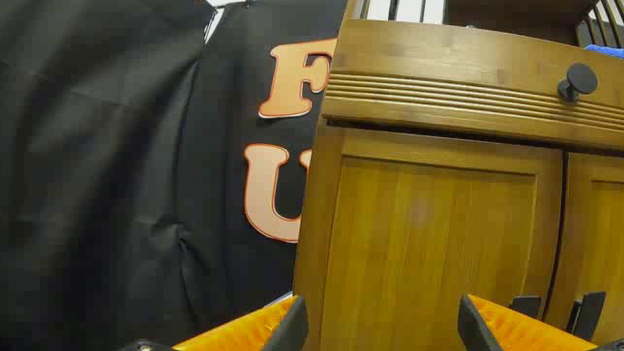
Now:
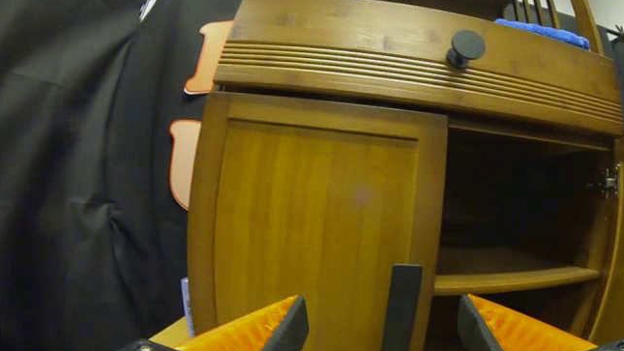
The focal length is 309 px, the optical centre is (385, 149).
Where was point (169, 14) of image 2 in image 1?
[235, 35]
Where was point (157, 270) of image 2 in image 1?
[224, 289]
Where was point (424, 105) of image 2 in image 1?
[540, 141]
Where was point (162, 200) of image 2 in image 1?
[234, 223]
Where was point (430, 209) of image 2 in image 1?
[544, 243]
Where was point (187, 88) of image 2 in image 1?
[261, 112]
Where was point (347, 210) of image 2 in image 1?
[467, 247]
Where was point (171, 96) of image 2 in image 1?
[244, 119]
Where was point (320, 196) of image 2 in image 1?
[440, 235]
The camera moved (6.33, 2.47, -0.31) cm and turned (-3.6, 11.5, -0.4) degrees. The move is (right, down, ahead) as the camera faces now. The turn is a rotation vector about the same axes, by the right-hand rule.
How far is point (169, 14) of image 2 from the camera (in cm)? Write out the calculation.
In image 1: (235, 35)
Lens distortion: too large to triangulate
Depth ≈ 89.5 cm
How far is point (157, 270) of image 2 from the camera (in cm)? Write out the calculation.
In image 1: (224, 289)
Lens distortion: too large to triangulate
Depth ≈ 79.3 cm
